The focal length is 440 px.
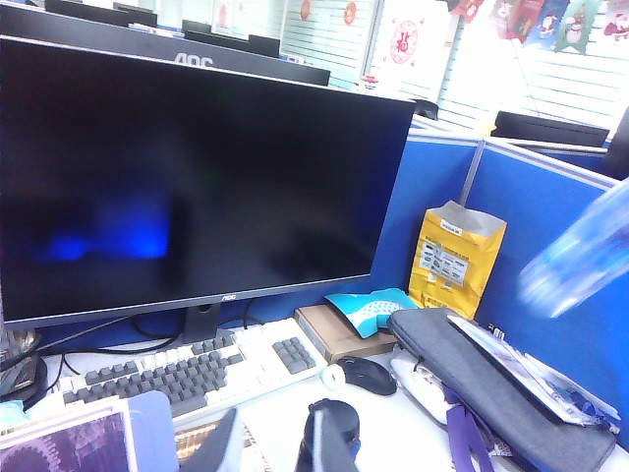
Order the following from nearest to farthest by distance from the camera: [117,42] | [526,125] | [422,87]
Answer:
[117,42]
[526,125]
[422,87]

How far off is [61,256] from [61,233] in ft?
0.108

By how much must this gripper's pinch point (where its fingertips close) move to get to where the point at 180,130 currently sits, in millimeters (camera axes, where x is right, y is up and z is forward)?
(-179, 179, 495)

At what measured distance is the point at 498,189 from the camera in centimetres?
104.8

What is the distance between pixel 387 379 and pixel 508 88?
2.025 m

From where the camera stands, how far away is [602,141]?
1.516 meters

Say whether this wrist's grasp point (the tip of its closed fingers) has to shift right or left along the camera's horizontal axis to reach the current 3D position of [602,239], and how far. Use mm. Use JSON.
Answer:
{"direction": "right", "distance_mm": 237}

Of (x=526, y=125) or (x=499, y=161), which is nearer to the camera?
(x=499, y=161)

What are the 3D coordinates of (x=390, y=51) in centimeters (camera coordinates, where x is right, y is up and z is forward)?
(47.2, 129.2, 311.9)

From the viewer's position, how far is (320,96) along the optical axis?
2.214ft

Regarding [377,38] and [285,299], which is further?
[377,38]

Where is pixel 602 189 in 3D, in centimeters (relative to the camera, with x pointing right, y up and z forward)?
(52.9, 9.0, 84.7)

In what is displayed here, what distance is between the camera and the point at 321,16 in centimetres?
374.3

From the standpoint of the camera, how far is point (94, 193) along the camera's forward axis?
22.46 inches

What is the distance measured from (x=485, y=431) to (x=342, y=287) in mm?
439

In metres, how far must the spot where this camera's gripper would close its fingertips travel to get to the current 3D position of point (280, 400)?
0.747

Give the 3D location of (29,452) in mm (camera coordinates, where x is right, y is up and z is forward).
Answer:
(-221, -163, 335)

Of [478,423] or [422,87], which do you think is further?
[422,87]

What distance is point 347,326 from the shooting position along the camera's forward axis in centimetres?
100.7

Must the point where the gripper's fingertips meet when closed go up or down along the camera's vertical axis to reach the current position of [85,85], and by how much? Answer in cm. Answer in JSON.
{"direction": "up", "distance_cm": 21.1}

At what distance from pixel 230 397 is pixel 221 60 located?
2.002 feet

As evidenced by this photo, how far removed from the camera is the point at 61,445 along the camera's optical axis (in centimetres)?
34.9

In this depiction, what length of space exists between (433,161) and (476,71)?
1.793 m

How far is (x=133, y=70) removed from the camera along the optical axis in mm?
530

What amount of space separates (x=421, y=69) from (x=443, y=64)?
0.190m

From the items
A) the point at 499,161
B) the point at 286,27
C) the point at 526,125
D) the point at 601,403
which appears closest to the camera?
the point at 601,403

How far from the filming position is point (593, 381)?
2.862 ft
